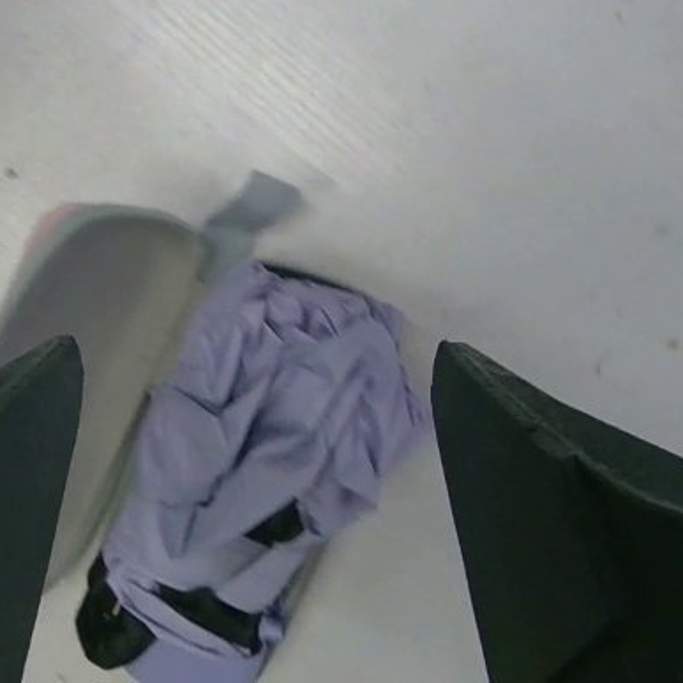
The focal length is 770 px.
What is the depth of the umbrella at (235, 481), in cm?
27.1
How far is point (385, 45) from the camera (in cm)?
30.8
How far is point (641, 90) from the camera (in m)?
0.301
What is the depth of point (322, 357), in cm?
26.9
